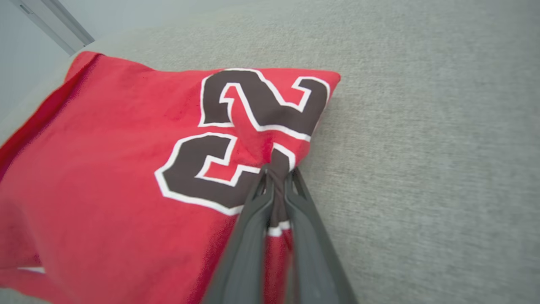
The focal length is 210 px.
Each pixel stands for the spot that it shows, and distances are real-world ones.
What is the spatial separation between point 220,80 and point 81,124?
4.13 inches

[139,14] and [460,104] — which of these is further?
[139,14]

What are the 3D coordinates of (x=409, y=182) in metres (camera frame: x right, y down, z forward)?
(0.068, 0.015, 0.100)

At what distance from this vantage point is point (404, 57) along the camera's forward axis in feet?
0.471

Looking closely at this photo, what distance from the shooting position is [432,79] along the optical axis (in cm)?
12.7

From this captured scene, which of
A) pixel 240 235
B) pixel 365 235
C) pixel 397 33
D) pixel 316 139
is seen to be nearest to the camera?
pixel 240 235

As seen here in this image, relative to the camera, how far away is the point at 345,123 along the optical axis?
0.127 metres

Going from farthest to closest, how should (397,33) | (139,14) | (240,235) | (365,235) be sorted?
(139,14) > (397,33) > (365,235) > (240,235)

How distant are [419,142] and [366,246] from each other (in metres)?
0.062

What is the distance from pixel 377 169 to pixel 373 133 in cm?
2.3

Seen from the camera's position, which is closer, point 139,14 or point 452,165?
point 452,165

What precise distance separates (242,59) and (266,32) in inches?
1.84

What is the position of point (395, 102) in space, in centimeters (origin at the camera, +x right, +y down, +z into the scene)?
(7.6, -3.0, 12.5)

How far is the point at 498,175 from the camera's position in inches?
3.59

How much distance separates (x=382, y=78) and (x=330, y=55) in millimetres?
46

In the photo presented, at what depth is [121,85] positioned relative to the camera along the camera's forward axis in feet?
0.487

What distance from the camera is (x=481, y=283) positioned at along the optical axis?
0.246 ft

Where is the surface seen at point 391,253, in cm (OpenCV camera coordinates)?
(5.2, 4.4, 8.8)

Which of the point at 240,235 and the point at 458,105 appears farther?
the point at 458,105

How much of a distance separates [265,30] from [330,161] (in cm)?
17.1

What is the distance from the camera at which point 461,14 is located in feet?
0.512

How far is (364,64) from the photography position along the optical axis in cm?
14.9

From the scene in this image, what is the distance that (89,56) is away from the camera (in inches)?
6.44
